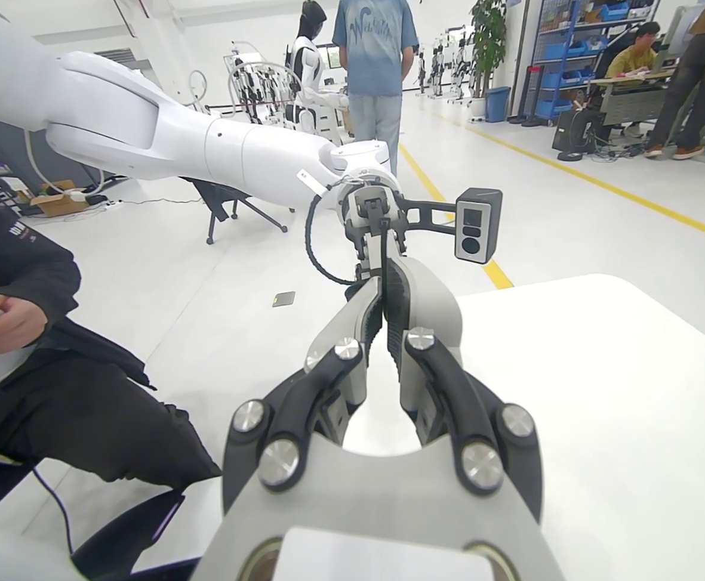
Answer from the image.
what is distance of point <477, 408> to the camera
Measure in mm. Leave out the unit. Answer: 67
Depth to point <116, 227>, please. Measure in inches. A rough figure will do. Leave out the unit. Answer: 121
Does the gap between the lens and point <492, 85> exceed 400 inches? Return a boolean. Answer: False
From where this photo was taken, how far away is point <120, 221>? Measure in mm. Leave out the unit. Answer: 3210
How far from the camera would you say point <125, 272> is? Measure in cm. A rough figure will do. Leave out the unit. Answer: 229
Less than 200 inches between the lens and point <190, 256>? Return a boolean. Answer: True
